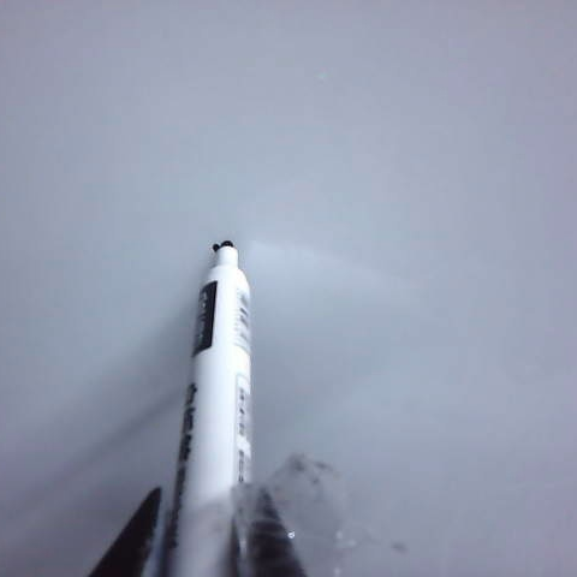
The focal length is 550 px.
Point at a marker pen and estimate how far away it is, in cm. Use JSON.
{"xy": [214, 450], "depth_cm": 10.5}
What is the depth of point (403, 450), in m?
0.166
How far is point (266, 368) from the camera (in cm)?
17.6
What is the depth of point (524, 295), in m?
0.145
